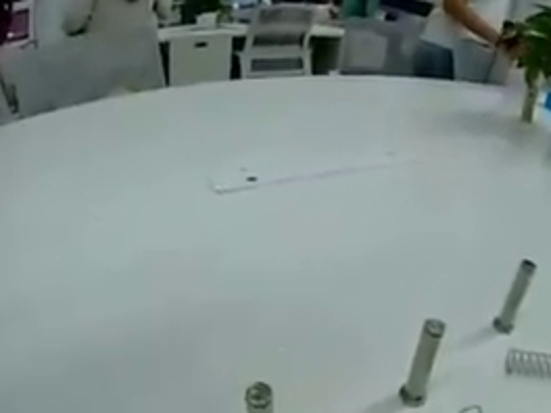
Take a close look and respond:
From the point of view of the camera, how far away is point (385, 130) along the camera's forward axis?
71.8cm

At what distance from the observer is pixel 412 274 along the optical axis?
1.131 ft

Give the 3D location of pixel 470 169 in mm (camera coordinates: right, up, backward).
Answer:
(270, 60, -582)

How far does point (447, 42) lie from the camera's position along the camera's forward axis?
4.734ft

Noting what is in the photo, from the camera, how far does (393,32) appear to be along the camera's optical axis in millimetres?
3036

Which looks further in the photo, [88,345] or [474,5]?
[474,5]

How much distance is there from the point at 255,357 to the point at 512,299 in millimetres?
182

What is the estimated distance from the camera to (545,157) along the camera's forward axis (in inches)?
27.41

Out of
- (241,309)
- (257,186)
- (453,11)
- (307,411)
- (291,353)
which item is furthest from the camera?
(453,11)

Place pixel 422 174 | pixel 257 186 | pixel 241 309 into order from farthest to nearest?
pixel 422 174
pixel 257 186
pixel 241 309

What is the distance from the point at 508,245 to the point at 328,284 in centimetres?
20.2

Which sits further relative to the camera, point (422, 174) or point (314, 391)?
point (422, 174)

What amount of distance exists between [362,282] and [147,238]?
19.8 cm

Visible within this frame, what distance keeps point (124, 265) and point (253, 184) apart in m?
0.19

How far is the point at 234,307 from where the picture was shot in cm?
30.7

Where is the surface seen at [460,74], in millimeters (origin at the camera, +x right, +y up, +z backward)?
(623, 507, -1448)

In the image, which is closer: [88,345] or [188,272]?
[88,345]

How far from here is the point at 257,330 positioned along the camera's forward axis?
286 millimetres

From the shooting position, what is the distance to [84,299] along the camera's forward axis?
1.043 feet

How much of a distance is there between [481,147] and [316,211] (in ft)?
1.33

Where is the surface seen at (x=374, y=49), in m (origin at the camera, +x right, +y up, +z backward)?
(0.627, 1.139, -2.946)

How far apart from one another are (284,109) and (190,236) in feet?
1.56

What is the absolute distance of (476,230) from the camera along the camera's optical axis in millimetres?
420
